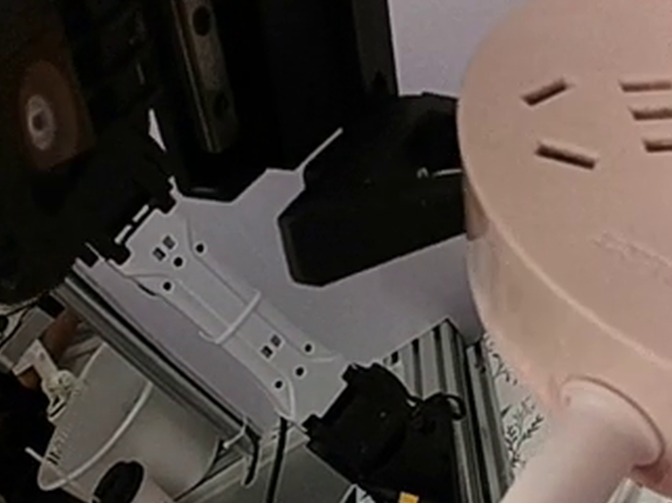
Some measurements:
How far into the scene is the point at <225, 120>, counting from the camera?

Maybe 16 cm.

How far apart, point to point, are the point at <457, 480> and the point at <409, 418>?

Around 8 cm, point to point.

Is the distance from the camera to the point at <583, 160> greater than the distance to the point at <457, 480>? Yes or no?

no

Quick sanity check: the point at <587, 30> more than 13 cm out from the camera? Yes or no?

no

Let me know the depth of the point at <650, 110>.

Approximately 8 cm.

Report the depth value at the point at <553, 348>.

Roughly 8 cm from the viewpoint.

